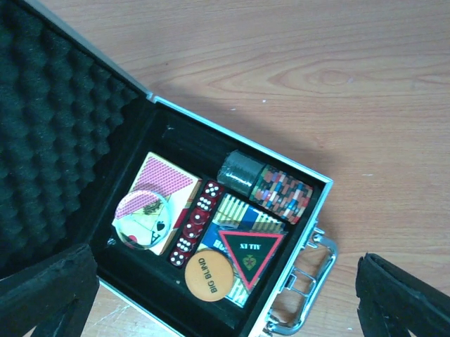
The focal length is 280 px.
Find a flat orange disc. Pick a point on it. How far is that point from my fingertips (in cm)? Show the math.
Where the fingertips would meet: pixel (229, 260), depth ~ 9.6 cm
Flat orange disc: pixel (209, 275), depth ~ 26.6 cm
Forward = object depth - fingertip depth = 26.6 - 9.6 = 17.0 cm
Right of the fingertips ~ -1.6 cm
Down from the fingertips ~ 7.3 cm
Straight-line distance = sqrt(forward**2 + right**2 + down**2) = sqrt(17.0**2 + (-1.6)**2 + 7.3**2) = 18.6 cm
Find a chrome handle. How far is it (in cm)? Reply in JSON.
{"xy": [324, 271], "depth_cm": 26.9}
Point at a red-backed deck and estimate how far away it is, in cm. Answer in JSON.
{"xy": [169, 182], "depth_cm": 28.8}
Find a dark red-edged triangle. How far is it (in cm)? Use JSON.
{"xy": [250, 250], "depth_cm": 25.6}
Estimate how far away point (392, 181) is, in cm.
27.4
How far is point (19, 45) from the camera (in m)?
0.169
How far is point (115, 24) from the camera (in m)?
0.360
